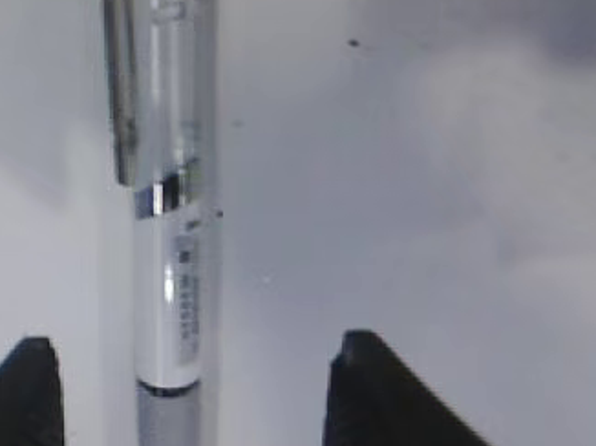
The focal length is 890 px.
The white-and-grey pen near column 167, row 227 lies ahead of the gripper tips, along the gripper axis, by 3.3 centimeters.
